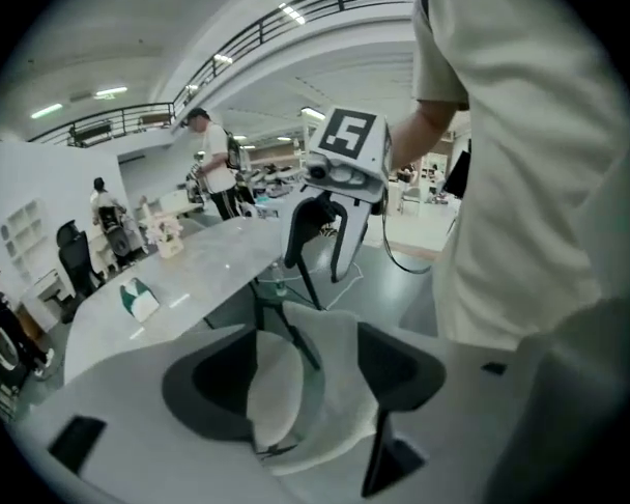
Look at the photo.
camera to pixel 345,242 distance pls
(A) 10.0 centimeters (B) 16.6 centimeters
B
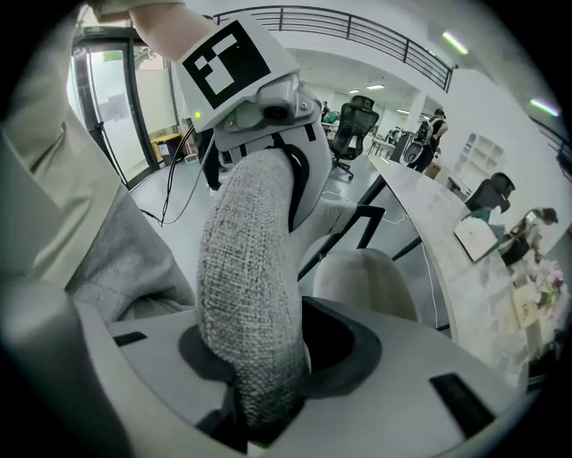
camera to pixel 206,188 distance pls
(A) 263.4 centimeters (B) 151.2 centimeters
B
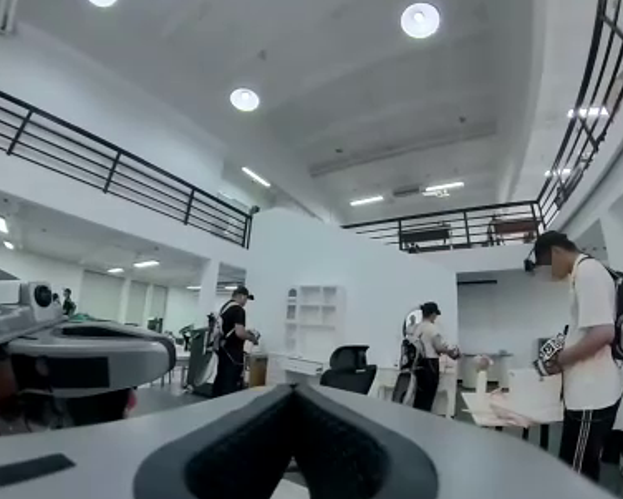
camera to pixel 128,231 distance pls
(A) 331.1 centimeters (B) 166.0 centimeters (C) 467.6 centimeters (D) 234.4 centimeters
A
